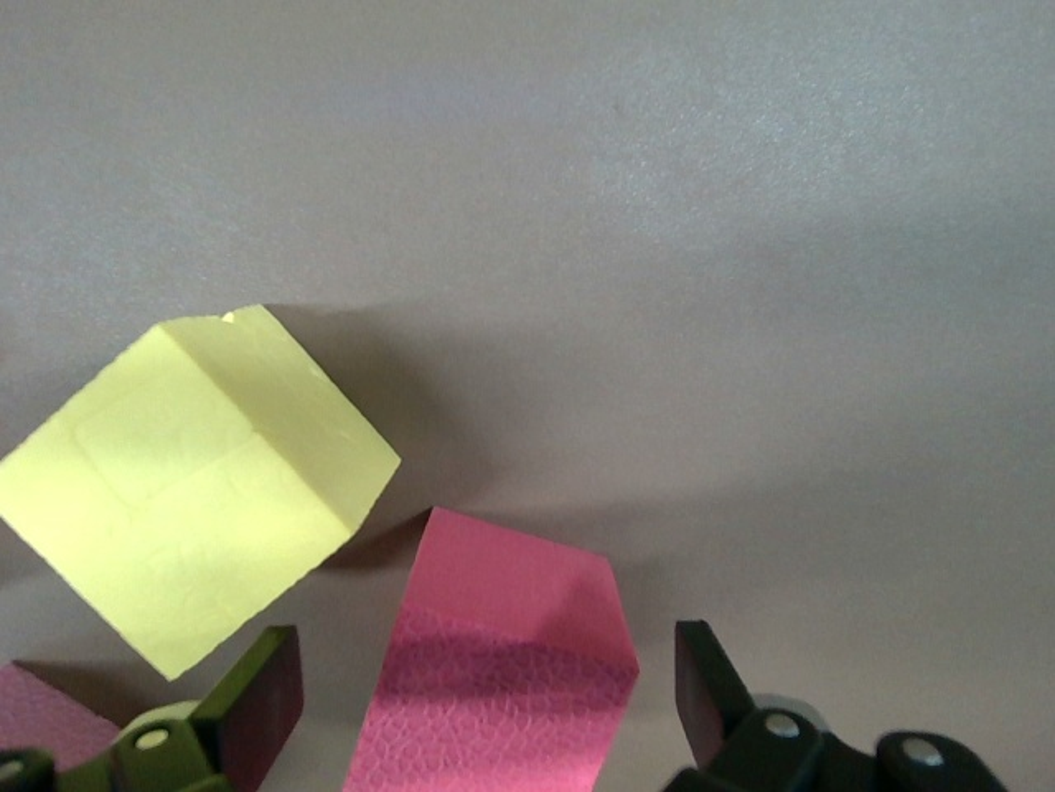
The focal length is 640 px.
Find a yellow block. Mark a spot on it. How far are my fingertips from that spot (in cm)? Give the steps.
Where the fingertips would meet: pixel (489, 631), depth ≈ 16.4 cm
Yellow block: pixel (203, 474), depth ≈ 13.9 cm
Forward = object depth − fingertip depth = 13.9 − 16.4 = -2.5 cm
Right of the fingertips ≈ -6.1 cm
Down from the fingertips ≈ -4.3 cm
Straight-line distance = √(forward² + right² + down²) = √((-2.5)² + (-6.1)² + (-4.3)²) = 7.9 cm
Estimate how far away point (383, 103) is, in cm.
17.9
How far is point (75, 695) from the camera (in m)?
0.217
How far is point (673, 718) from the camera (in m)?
0.220
